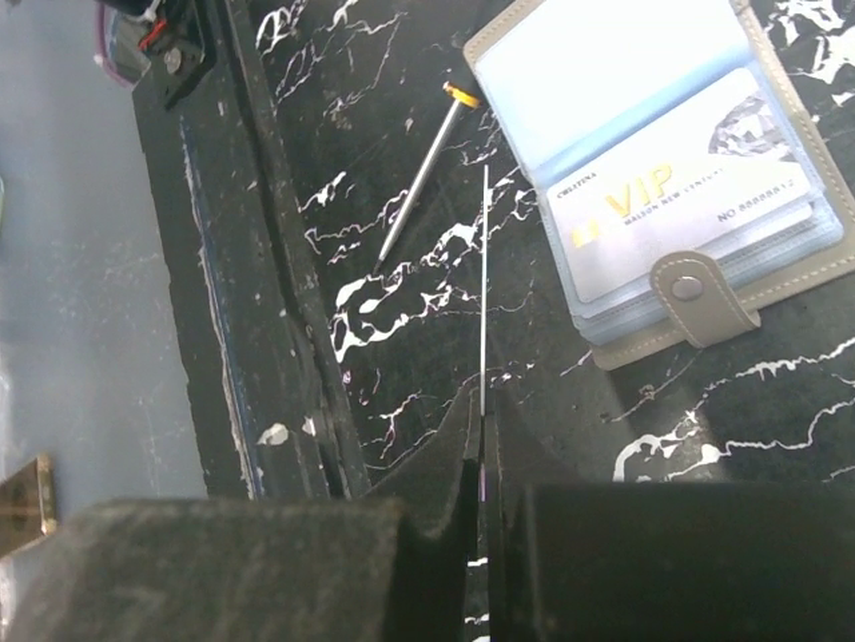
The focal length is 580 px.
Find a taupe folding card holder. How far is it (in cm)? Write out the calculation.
Location: (706, 221)
Edges: (540, 204), (799, 98)
Size in the image = sqrt((799 - 540)^2 + (204 - 98)^2) = 280 px
Physical size: about 10.1 cm
Distance = focal length * physical size / size in the image = 580 * 10.1 / 280 = 20.9 cm
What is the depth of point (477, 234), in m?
0.277
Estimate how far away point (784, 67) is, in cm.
20.4
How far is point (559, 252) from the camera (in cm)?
23.3
